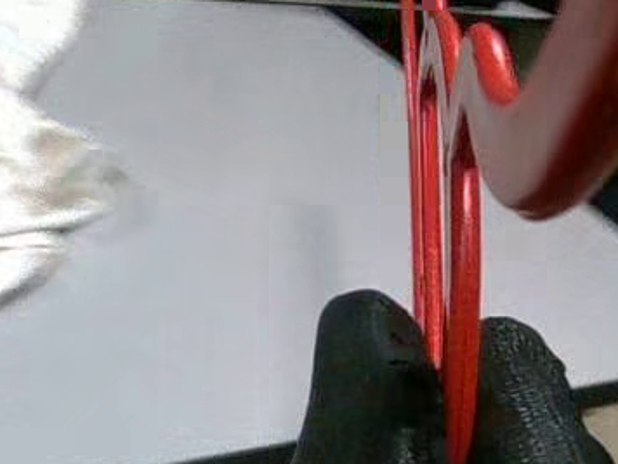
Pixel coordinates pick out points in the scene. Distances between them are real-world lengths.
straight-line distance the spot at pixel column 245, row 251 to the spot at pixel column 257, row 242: 0.011 m
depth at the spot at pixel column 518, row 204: 0.060 m
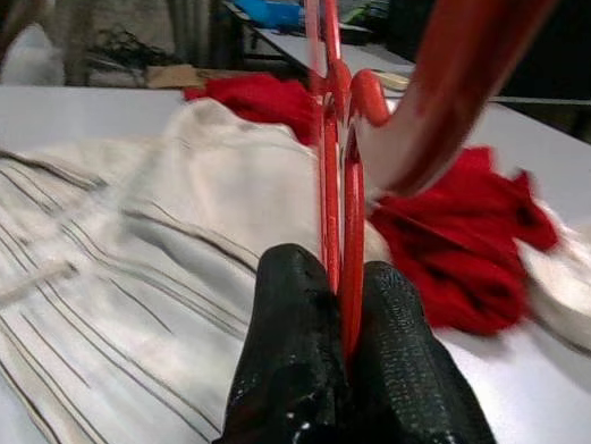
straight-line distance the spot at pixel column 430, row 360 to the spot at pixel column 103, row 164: 0.351 m
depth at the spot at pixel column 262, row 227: 0.269 m
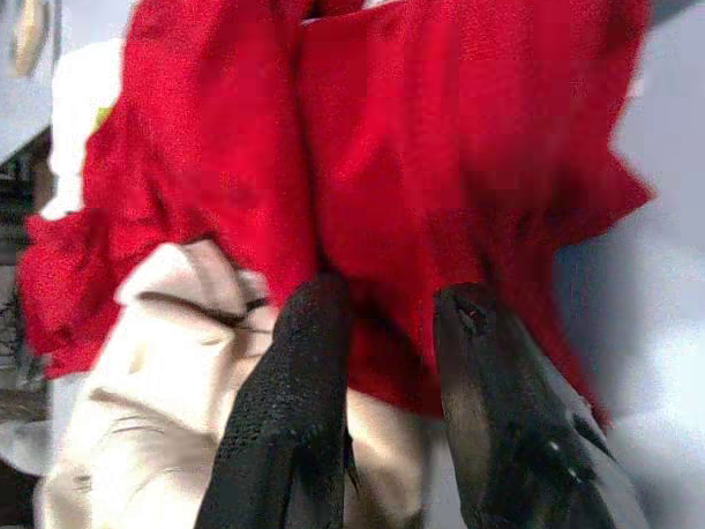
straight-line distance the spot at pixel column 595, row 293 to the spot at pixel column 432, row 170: 0.062 m
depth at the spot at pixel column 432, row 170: 0.098 m
